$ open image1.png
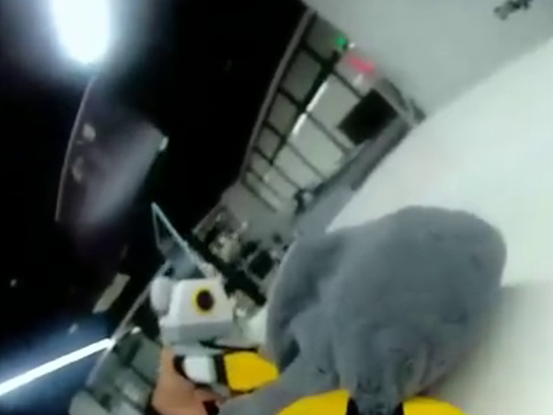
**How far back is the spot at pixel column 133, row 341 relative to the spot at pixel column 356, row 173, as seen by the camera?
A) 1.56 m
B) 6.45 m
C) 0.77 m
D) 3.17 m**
D

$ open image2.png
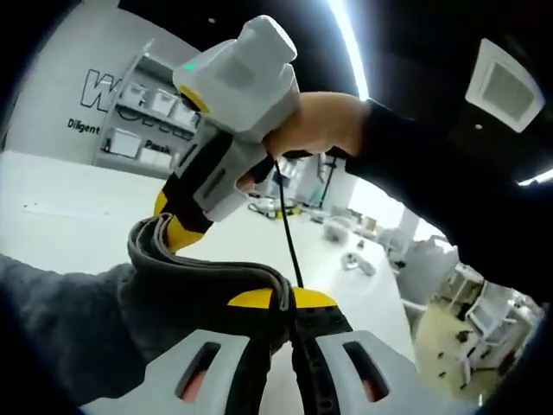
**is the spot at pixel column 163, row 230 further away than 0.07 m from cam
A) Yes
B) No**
A

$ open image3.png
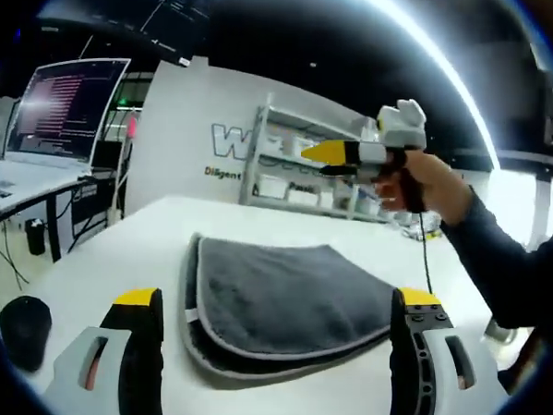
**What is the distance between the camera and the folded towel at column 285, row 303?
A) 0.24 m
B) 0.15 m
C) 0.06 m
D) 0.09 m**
A

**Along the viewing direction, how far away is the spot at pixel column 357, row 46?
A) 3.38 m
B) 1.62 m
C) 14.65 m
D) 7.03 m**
B

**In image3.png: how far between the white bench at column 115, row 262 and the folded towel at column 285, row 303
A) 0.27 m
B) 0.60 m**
A

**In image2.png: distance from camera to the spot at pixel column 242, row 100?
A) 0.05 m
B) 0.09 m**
B

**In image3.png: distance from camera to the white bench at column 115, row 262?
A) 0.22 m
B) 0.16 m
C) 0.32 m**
A

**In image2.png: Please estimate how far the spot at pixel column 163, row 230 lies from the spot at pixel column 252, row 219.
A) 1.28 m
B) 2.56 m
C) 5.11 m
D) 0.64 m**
D

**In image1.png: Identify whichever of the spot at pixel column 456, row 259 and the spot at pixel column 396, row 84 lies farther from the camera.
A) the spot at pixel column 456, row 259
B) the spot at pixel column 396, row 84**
B

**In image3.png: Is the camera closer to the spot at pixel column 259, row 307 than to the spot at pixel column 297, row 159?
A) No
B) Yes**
B

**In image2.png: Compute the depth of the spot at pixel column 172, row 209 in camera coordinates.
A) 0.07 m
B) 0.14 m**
B

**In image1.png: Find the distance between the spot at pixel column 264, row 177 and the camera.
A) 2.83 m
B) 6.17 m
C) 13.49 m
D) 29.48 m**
B

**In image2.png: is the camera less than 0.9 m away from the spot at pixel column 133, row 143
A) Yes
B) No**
B

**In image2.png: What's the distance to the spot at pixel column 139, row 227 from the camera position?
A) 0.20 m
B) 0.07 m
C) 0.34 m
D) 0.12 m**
D

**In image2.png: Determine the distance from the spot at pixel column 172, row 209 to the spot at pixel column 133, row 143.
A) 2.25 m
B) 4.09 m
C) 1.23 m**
A

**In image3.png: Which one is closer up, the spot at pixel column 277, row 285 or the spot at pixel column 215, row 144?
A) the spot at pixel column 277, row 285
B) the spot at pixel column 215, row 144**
A

